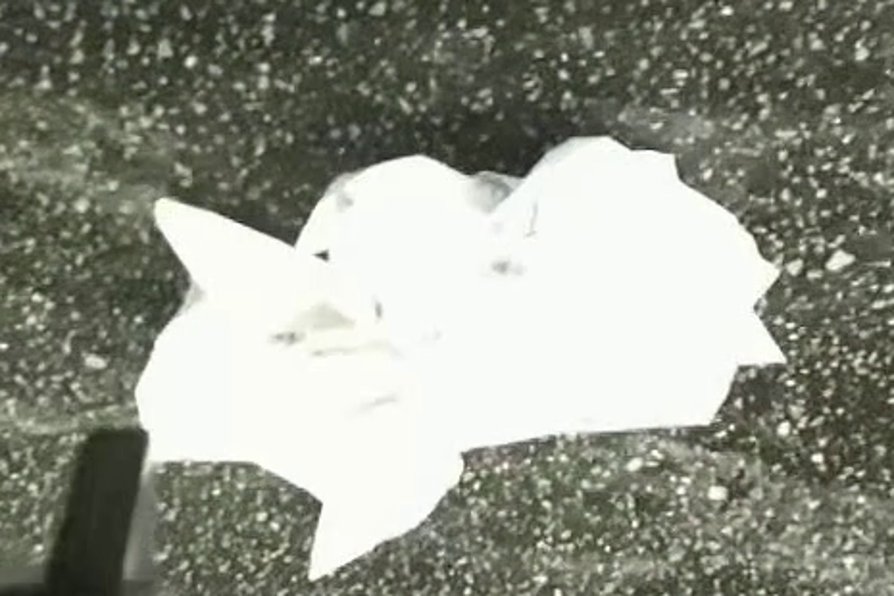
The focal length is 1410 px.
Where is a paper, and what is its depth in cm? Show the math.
Position in the image: (568, 323)
Edge pixels: (138, 405), (761, 299)
Apparent size = √((761 - 138)² + (405 - 299)²) = 632 px
Actual size ≈ 13.3 cm
Distance from the camera = focal length · actual size / apparent size = 1410 · 13.3 / 632 = 29.7 cm
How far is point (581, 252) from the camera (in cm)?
26.6
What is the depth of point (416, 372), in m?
0.28
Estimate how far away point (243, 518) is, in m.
0.37
